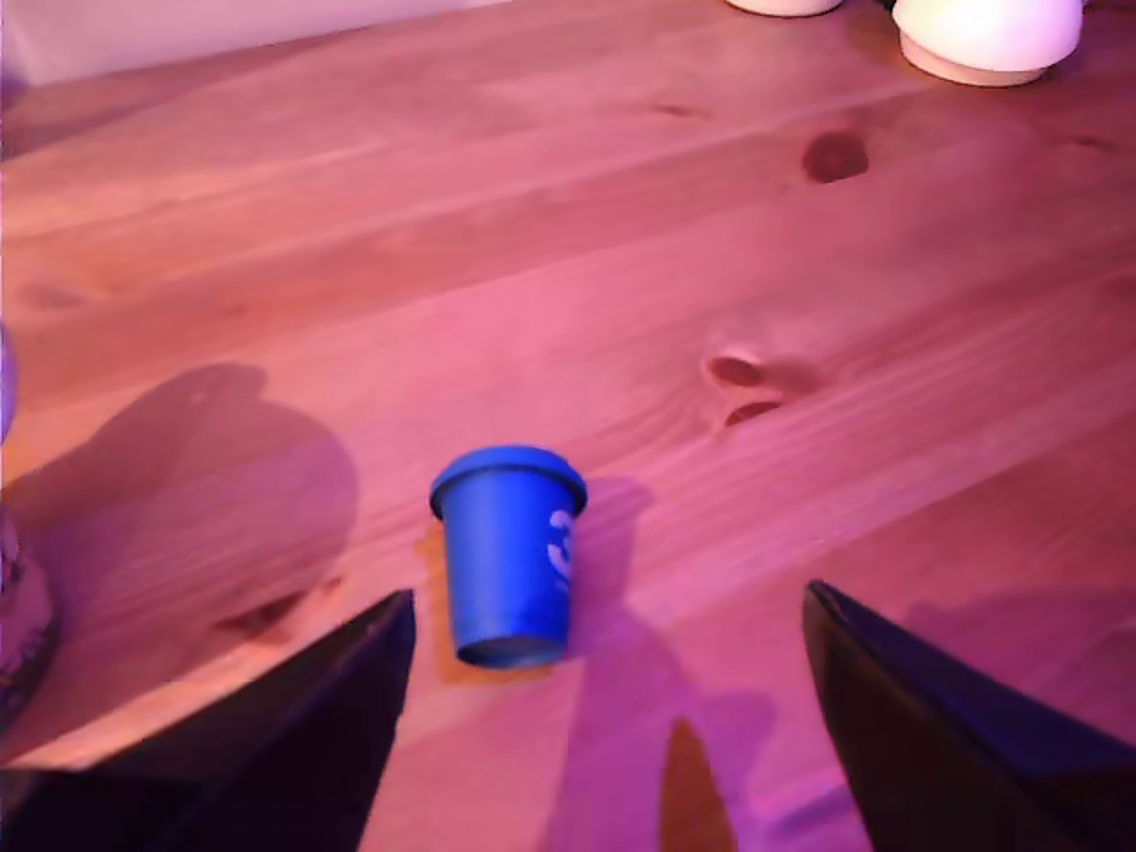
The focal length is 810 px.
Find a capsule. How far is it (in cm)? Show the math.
Position in the image: (508, 554)
Edges: (508, 446), (508, 668)
Apparent span = 668 - 446 = 222 px
Real span ≈ 4.9 cm
Distance = focal length · real span / apparent span = 810 · 4.9 / 222 = 17.9 cm
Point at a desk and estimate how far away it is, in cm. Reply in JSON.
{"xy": [922, 320], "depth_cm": 26.4}
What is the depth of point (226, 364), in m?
0.248
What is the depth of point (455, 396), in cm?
23.9
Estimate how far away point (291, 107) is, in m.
0.362
